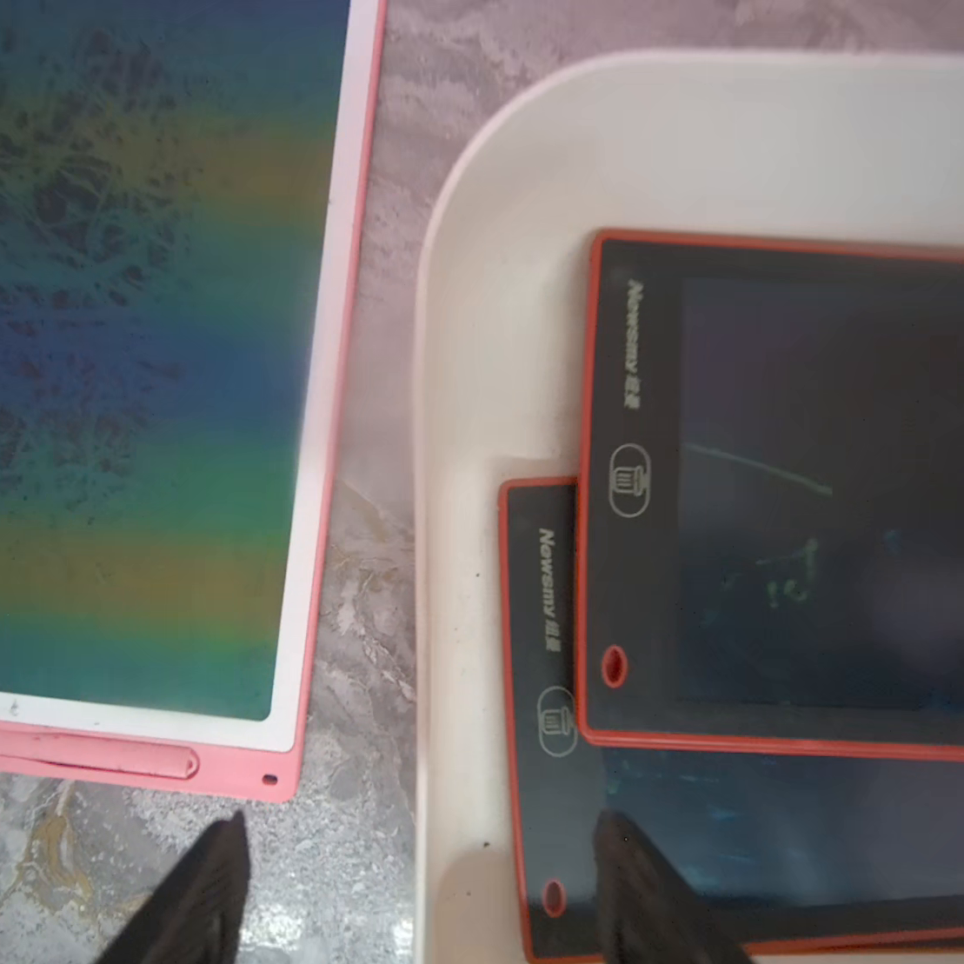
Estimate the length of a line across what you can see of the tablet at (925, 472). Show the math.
Real size ≈ 15.0 cm
Edge pixels: (913, 757), (935, 253)
Size in pixels = √((935 - 913)² + (757 - 253)²) = 504 px
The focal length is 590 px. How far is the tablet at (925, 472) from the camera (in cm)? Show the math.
Distance from the camera = focal length · real size / size in pixels = 590 · 15.0 / 504 = 17.6 cm
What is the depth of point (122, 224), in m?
0.192
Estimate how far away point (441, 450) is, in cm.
19.7
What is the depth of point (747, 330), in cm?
18.6
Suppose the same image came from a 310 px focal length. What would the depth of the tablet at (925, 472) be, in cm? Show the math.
Distance from the camera = focal length · real size / size in pixels = 310 · 15.0 / 504 = 9.2 cm
